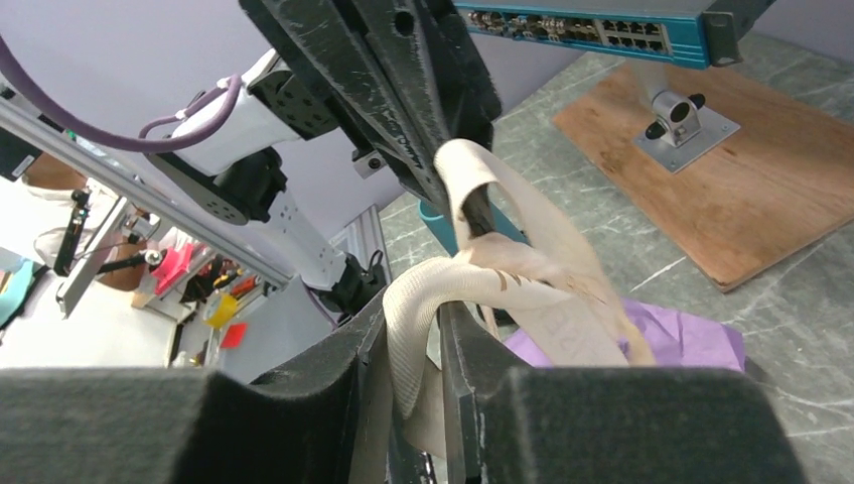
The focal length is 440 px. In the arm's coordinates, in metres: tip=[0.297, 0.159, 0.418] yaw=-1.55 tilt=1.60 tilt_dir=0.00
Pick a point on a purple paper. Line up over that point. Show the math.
Purple paper: pixel (692, 342)
Where the gripper would land: below the image
Gap right in the image ≈ 0.066 m
Gap up in the image ≈ 0.130 m
Image right, in the arm's axes = (cos(yaw), sin(yaw)) = (cos(-1.55), sin(-1.55)) = (0.021, -1.000)
Image up, in the arm's axes = (-sin(yaw), cos(yaw)) = (1.000, 0.021)
Move = gap right * image right + gap up * image up = 0.066 * (0.021, -1.000) + 0.130 * (1.000, 0.021) = (0.131, -0.063) m
Goal = tip + move = (0.297, 0.159) + (0.131, -0.063) = (0.428, 0.096) m
Distance to move = sqrt(0.131^2 + (-0.063)^2) = 0.145 m
Already lined up (within 0.02 m)? 0.145 >= 0.02, so no
